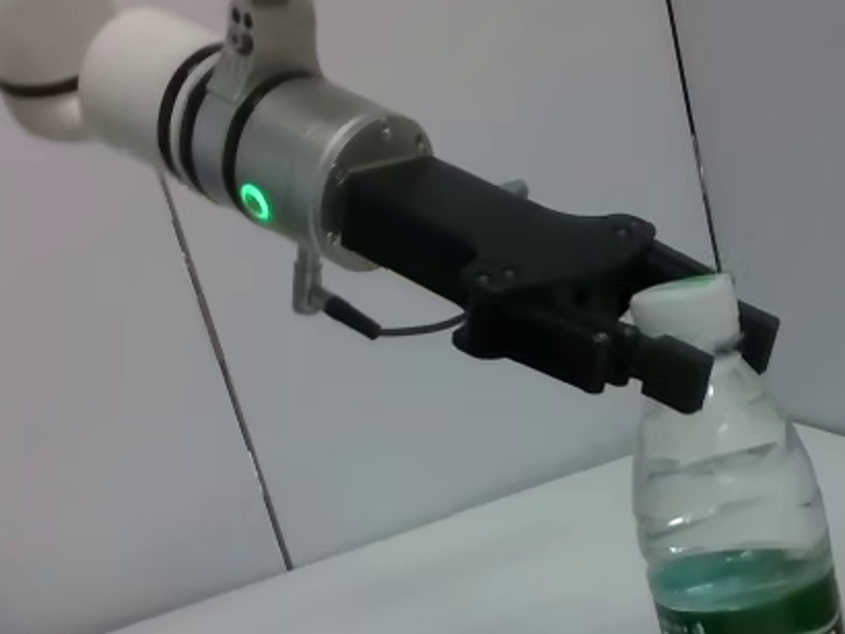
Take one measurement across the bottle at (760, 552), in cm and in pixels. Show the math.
Actual size ~ 5.8 cm
Edges: (650, 577), (827, 537)
Size in the image = sqrt((827 - 650)**2 + (577 - 537)**2) = 181 px
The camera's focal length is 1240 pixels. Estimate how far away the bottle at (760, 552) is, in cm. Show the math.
Distance = focal length * actual size / size in the image = 1240 * 5.8 / 181 = 39.7 cm
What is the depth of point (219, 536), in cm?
89.6
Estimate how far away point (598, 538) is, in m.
0.84
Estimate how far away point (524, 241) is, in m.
0.40
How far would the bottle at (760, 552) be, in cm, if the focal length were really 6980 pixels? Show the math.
Distance = focal length * actual size / size in the image = 6980 * 5.8 / 181 = 223.7 cm
